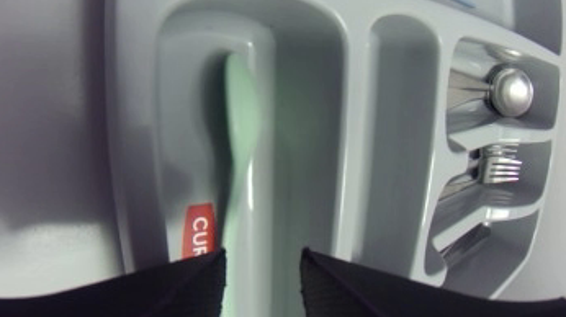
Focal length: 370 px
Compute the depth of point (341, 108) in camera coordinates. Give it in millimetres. 115 millimetres
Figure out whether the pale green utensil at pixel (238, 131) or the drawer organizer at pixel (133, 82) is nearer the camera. The drawer organizer
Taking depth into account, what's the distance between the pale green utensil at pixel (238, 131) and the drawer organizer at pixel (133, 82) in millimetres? 47 millimetres
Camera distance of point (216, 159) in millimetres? 130 millimetres
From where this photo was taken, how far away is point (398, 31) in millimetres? 137 millimetres
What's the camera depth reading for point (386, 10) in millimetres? 114 millimetres
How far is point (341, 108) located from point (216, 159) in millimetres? 47 millimetres
